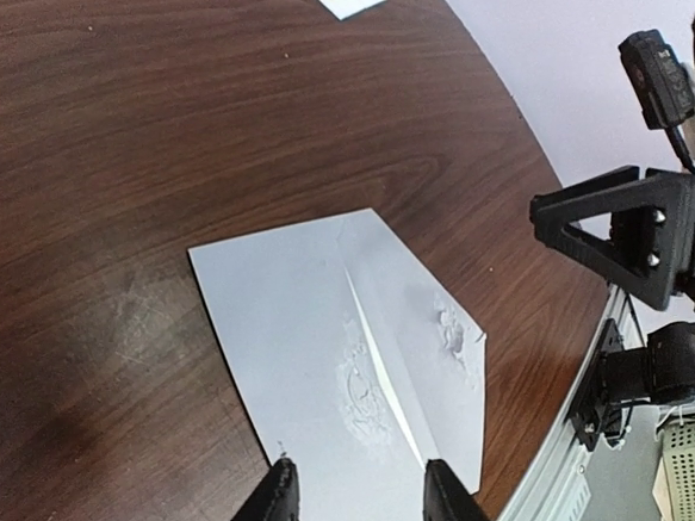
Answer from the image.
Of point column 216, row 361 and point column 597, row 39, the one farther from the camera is point column 597, row 39.
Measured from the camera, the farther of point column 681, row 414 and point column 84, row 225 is point column 681, row 414.
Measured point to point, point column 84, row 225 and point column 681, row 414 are 33.6 inches apart.
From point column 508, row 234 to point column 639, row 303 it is 15.1 inches.
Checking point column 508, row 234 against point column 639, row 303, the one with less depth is point column 508, row 234.
